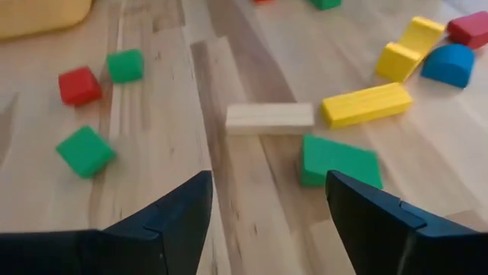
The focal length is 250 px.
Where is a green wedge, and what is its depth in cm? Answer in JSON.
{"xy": [338, 161], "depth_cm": 17.7}
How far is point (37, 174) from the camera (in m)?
0.210
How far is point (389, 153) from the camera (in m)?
0.196
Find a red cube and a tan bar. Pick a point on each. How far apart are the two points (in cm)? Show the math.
Red cube: at (78, 85), depth ≈ 23.9 cm
Tan bar: at (268, 118), depth ≈ 20.5 cm
Offset in the image plane ≈ 18.4 cm
Depth offset = 23.9 - 20.5 = 3.4 cm
Total distance = √(offset in the image plane² + depth offset²) = √(18.4² + 3.4²) = 18.7 cm
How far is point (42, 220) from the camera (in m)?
0.187
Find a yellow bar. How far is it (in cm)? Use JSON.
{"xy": [366, 103], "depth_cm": 20.6}
